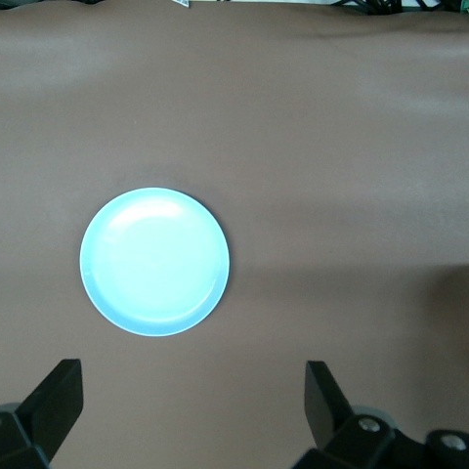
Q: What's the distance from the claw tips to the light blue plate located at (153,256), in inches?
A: It's 12.7 inches.
